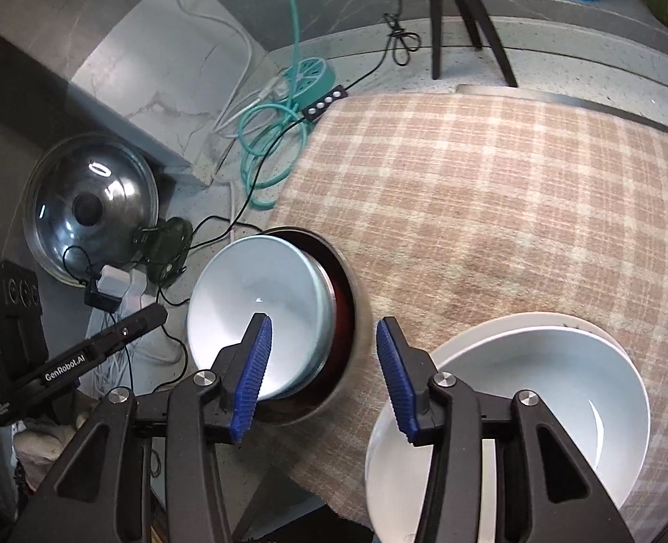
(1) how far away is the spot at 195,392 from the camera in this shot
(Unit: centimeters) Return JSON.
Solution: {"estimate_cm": 6.9}
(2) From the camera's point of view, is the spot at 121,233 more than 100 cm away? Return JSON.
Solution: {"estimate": false}
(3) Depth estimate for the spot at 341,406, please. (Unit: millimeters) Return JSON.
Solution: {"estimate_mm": 228}
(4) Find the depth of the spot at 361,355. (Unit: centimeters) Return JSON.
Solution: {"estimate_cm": 17.5}
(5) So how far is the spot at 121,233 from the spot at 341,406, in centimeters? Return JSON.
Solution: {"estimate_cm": 51.7}
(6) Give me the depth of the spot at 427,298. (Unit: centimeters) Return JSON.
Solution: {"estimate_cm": 21.7}
